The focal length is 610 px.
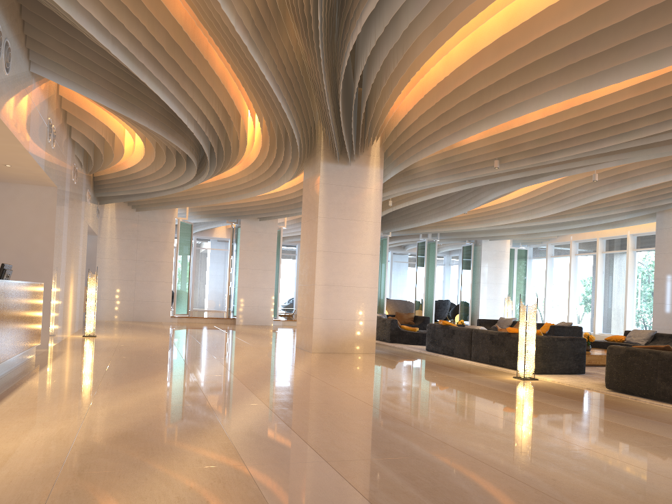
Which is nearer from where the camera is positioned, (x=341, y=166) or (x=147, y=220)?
(x=341, y=166)

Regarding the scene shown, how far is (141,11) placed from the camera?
253 inches

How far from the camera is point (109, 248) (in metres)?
19.4

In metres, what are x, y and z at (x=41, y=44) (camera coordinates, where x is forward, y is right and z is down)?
(7.24, -3.39, -2.38)

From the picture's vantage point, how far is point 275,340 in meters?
13.7

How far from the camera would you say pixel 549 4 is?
5935 millimetres

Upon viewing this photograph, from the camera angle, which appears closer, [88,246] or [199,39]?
[199,39]

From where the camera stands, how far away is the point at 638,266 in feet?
62.5

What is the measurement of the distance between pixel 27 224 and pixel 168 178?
16.7 ft

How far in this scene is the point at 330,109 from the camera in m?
8.43

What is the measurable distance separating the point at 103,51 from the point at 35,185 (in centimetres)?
311

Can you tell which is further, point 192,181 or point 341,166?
point 192,181

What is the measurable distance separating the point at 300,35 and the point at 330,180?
4.44 meters

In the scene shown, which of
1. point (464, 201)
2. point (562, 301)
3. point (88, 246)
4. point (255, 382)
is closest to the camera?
point (255, 382)

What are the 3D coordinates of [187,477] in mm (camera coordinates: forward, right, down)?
(3262, -808, 1229)

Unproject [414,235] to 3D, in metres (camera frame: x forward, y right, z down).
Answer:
(24.44, 3.16, -0.64)

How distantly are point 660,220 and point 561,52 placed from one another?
10.1m

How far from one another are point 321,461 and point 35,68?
6.11 m

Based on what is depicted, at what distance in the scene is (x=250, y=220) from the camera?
20.5 meters

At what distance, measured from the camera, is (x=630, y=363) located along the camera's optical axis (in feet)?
23.2

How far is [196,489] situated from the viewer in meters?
3.07

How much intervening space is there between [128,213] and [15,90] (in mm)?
13419

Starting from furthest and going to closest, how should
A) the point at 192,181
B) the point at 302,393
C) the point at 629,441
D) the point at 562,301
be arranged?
the point at 562,301 > the point at 192,181 > the point at 302,393 > the point at 629,441
